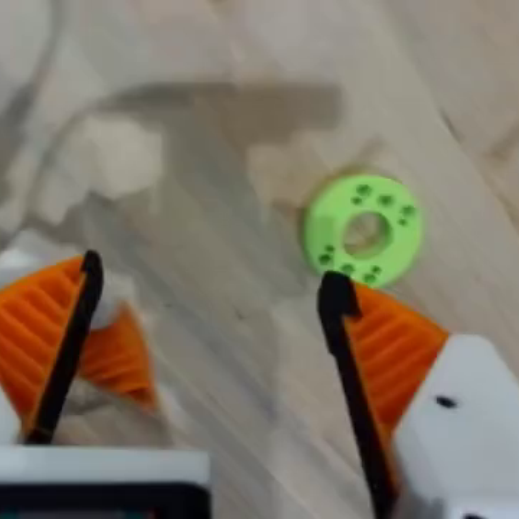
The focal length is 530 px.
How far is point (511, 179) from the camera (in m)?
0.405
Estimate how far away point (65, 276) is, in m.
0.181
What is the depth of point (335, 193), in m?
0.378
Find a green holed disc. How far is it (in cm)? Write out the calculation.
Location: (356, 195)
Edges: (305, 212), (420, 242)
Apparent size = √((420 − 305)² + (242 − 212)²) = 119 px
Physical size ≈ 9.0 cm
Distance = focal length × physical size ÷ apparent size = 530 × 9.0 ÷ 119 = 40.1 cm
